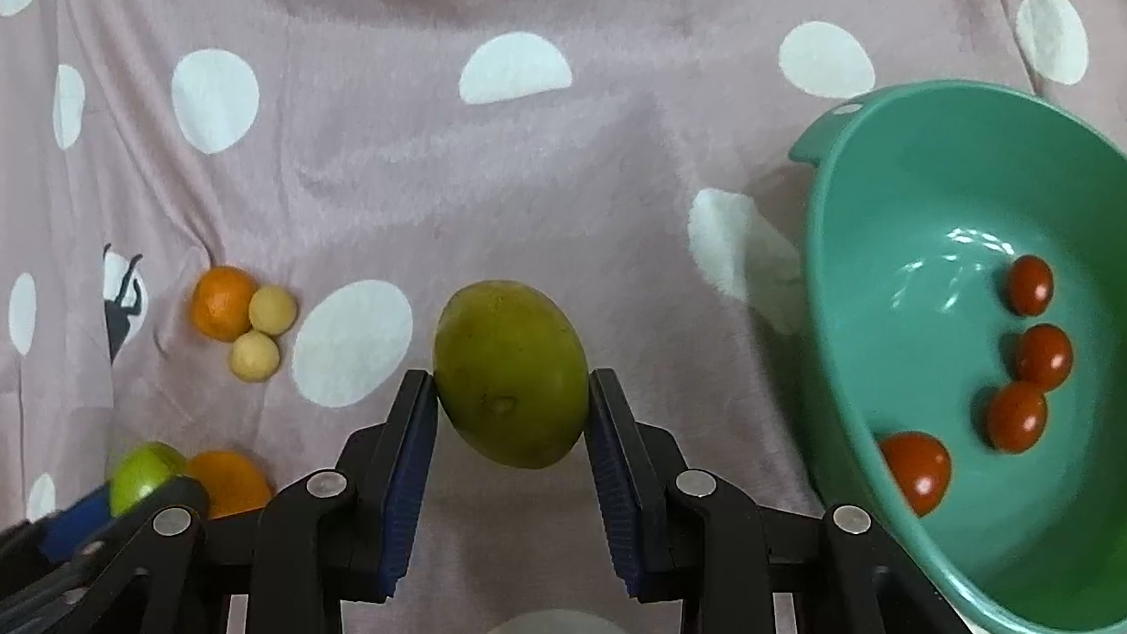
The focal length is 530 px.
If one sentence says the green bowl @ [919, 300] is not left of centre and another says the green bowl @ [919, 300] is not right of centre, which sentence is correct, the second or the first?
the first
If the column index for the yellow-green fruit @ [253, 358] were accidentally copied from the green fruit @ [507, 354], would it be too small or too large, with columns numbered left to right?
too large
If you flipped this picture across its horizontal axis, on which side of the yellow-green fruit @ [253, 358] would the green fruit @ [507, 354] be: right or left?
right
